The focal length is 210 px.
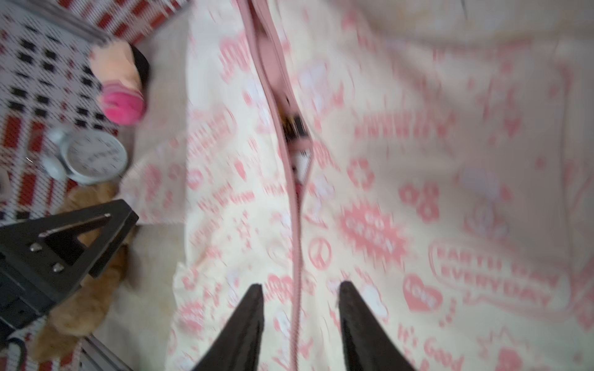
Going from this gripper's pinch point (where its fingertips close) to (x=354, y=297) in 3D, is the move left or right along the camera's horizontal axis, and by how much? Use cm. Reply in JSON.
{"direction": "right", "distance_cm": 2.1}

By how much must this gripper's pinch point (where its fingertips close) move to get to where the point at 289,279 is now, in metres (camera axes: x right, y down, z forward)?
(-0.010, 0.047, 0.130)

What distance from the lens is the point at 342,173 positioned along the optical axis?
0.206 m

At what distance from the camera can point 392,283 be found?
0.179m

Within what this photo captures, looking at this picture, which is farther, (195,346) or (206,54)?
(195,346)

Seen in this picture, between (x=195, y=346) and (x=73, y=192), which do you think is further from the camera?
(x=73, y=192)

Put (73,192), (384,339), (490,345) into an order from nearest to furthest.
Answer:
(384,339), (490,345), (73,192)

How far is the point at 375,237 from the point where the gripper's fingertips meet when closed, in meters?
0.116

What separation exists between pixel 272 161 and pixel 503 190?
0.197 m

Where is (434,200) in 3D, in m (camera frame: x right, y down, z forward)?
(0.110, 0.013, 0.168)

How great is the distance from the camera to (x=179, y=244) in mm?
356

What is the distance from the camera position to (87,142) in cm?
45.4

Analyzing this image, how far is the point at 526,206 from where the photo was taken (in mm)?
139

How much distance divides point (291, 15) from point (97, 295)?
0.538 m

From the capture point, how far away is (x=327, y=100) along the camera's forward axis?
209 mm

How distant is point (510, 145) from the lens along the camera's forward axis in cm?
14.7

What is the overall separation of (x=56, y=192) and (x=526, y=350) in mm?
814

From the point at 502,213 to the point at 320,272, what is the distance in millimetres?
150

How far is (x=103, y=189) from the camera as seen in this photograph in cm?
45.9

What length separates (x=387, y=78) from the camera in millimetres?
192

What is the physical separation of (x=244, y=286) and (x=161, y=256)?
0.222 metres

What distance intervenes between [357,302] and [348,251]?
12.4 cm

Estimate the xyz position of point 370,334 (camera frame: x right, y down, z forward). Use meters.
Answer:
(0.023, 0.044, 0.065)

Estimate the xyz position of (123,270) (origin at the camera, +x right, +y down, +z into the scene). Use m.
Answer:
(-0.373, 0.174, 0.444)

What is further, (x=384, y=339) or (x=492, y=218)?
(x=492, y=218)

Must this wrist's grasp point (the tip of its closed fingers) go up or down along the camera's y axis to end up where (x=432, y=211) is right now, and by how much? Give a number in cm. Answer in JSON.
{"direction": "up", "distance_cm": 2.9}

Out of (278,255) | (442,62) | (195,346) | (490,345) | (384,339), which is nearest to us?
(384,339)
